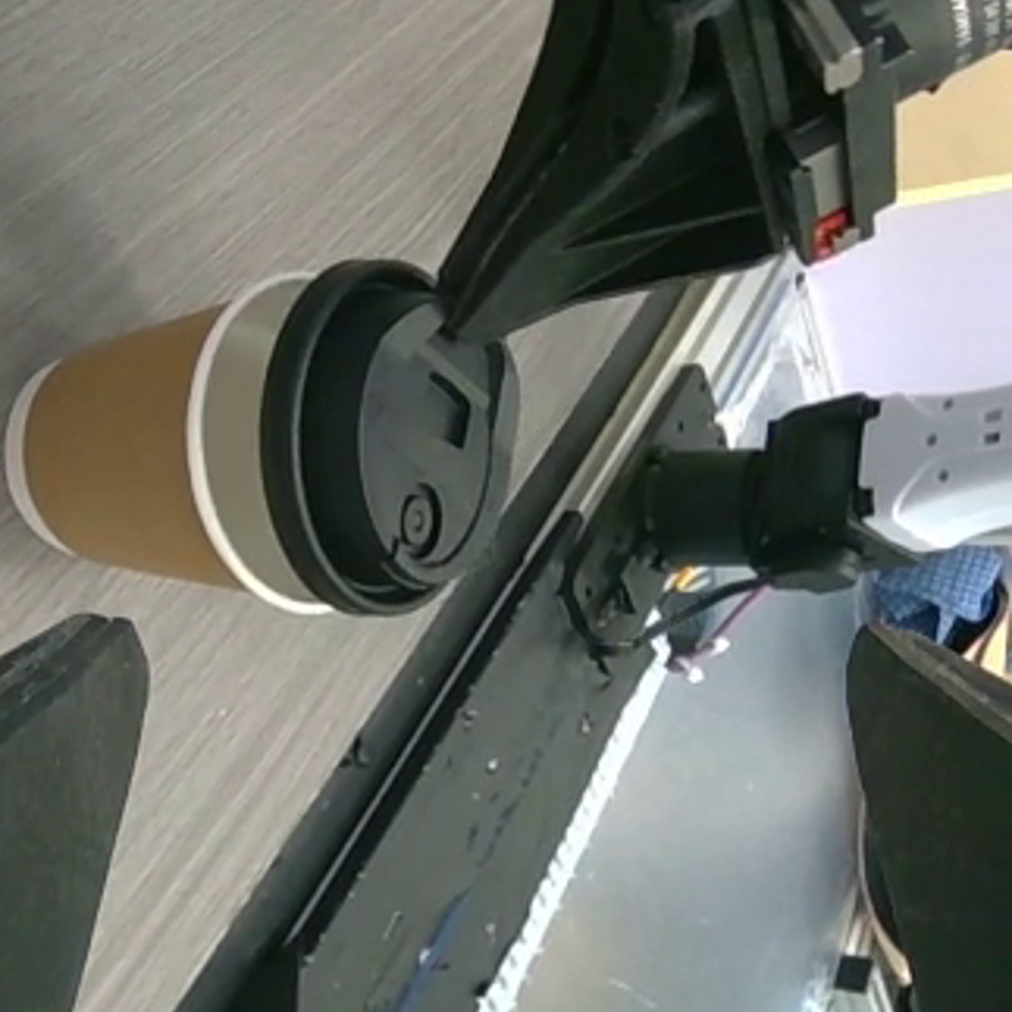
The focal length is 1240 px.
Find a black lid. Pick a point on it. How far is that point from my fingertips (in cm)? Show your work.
Where the fingertips would meet: pixel (492, 637), depth: about 14.9 cm
Black lid: pixel (386, 418), depth: about 28.2 cm
Ahead = object depth - fingertip depth = 28.2 - 14.9 = 13.3 cm
Right of the fingertips: about -2.7 cm
Down from the fingertips: about -3.4 cm
Straight-line distance = sqrt(ahead^2 + right^2 + down^2) = sqrt(13.3^2 + (-2.7)^2 + (-3.4)^2) = 14.0 cm
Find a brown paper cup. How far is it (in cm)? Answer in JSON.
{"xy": [130, 455], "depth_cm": 30.3}
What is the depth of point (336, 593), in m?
0.29
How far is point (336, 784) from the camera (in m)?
0.48
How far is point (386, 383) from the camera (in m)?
0.28
